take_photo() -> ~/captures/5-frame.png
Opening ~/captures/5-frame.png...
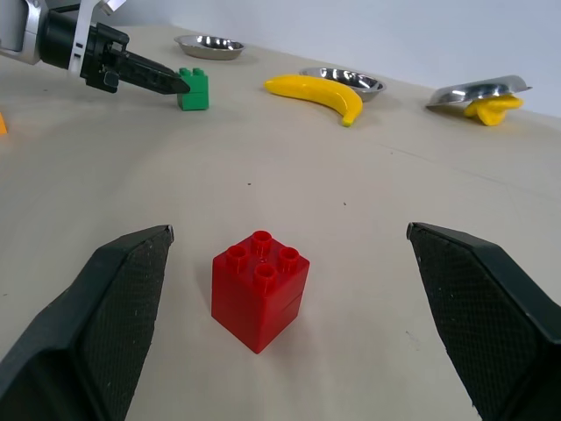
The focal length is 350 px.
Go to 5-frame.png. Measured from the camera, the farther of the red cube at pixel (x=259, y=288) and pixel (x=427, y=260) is the red cube at pixel (x=259, y=288).
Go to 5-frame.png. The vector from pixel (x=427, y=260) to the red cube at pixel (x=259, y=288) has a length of 7 cm.
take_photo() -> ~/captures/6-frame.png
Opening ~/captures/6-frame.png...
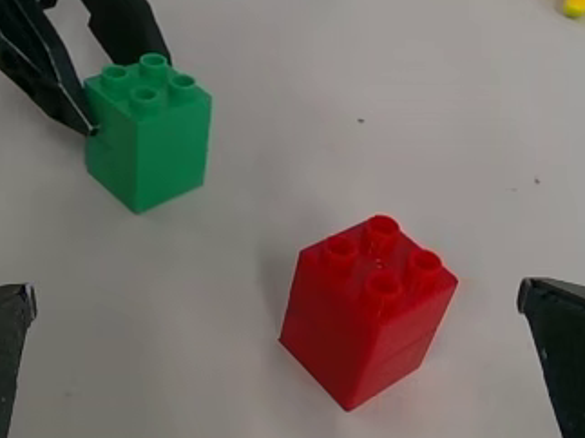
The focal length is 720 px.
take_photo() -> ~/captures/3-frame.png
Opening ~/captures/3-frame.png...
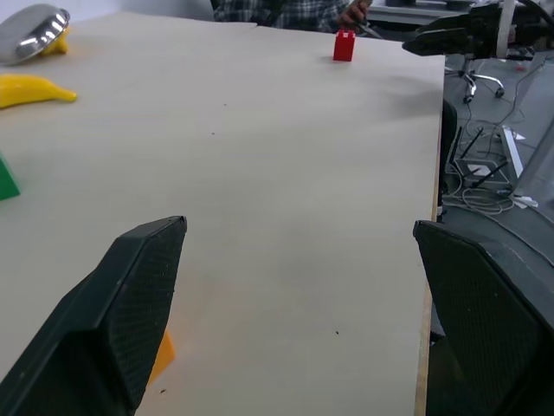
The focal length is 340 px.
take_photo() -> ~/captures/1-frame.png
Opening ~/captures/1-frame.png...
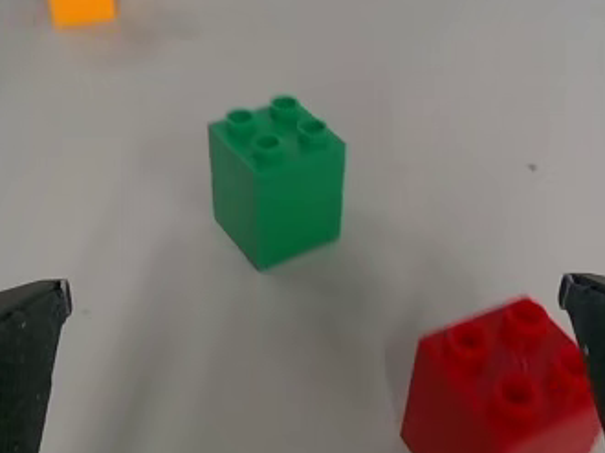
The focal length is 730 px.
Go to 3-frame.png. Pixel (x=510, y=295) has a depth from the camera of 6 cm.
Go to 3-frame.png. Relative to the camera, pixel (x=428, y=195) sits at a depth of 27 cm.
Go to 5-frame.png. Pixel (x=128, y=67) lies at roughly 34 cm from the camera.
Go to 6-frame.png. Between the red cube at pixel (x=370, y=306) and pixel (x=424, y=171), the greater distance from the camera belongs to pixel (x=424, y=171).
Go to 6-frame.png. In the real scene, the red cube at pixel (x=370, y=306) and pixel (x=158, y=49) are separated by 15 cm, point to point.
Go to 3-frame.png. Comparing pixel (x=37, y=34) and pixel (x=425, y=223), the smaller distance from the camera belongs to pixel (x=425, y=223).
